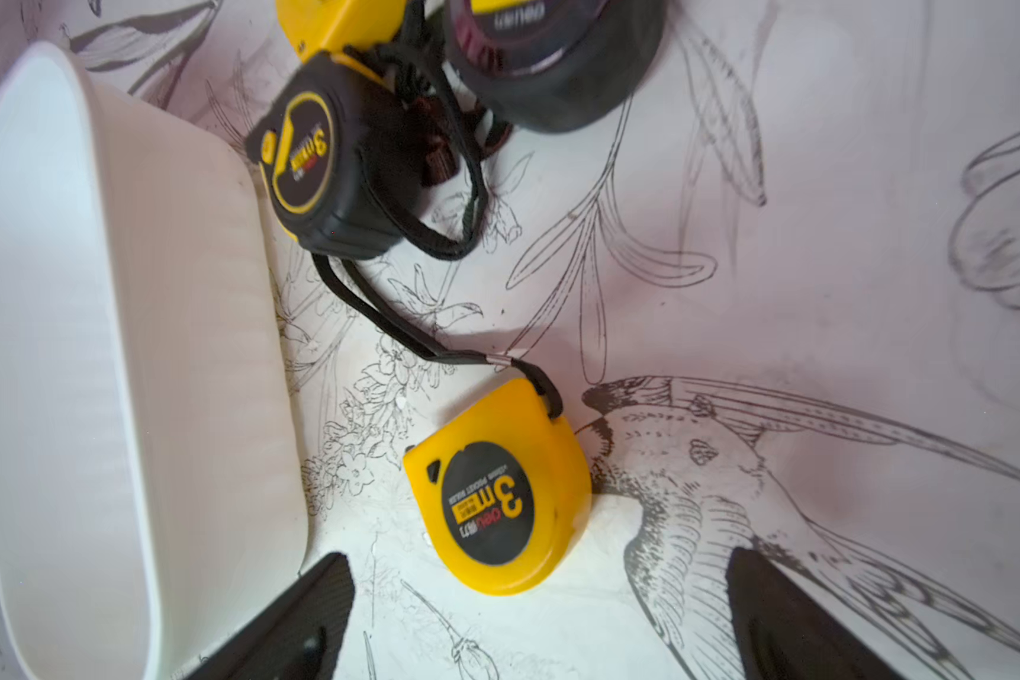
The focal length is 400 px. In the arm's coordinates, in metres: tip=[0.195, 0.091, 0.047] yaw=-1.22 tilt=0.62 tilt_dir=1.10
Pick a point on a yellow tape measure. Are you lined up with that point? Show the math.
Yellow tape measure: at (501, 492)
Going straight down, the gripper lands at: (578, 531)
Offset right in the picture ≈ -0.022 m
Offset up in the picture ≈ 0.009 m
Picture right, in the arm's axes = (cos(yaw), sin(yaw)) = (cos(-1.22), sin(-1.22)) = (0.344, -0.939)
Picture up, in the arm's axes = (-sin(yaw), cos(yaw)) = (0.939, 0.344)
Move = offset right * picture right + offset up * picture up = -0.022 * (0.344, -0.939) + 0.009 * (0.939, 0.344) = (0.001, 0.024) m
Target = tip + move = (0.195, 0.091) + (0.001, 0.024) = (0.196, 0.115) m
Length of the move = sqrt(0.001^2 + 0.024^2) = 0.024 m
Lined up (within 0.02 m)? 0.024 >= 0.02, so no
